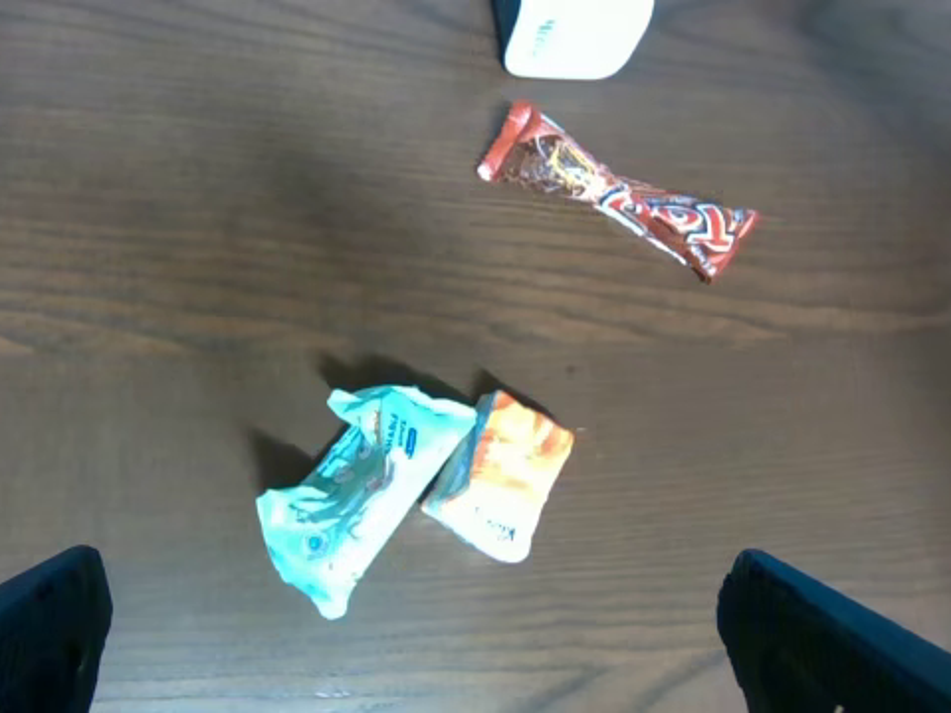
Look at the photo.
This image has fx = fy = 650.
Please, the length of the snack packet at (496, 478)? A rough figure will do.
Answer: 75 millimetres
Confirm or deny: the snack packet at (496, 478) is wider than 29 millimetres. Yes or no?
Answer: yes
What distance separates the teal packet at (329, 517) from the camera? A rough figure will do.
Answer: 296 millimetres
What's the length of the vector from the snack packet at (496, 478) to the teal packet at (329, 517)? A rough figure will do.
Answer: 84 millimetres
So how far away from us is the snack packet at (496, 478) in this picture? A rough figure will do.
Answer: 320 millimetres
